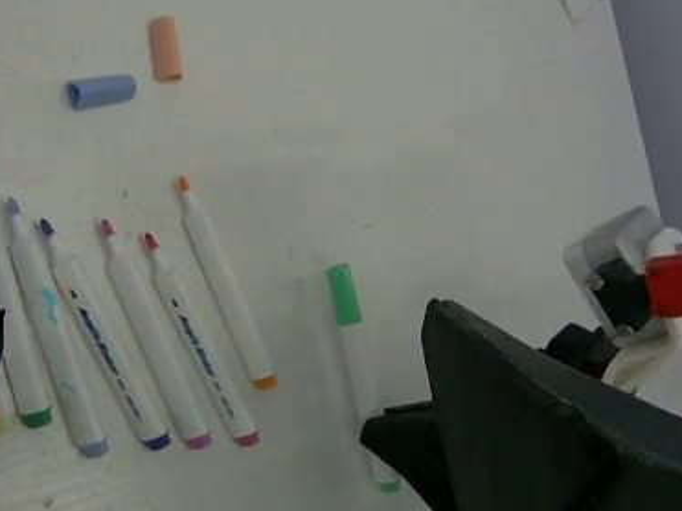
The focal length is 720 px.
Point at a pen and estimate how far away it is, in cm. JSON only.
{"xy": [234, 412], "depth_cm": 33.9}
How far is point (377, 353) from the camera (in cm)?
41.3
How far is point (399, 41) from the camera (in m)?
0.48
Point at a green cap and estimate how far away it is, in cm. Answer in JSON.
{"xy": [341, 274], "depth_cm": 39.6}
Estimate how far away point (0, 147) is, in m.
0.30
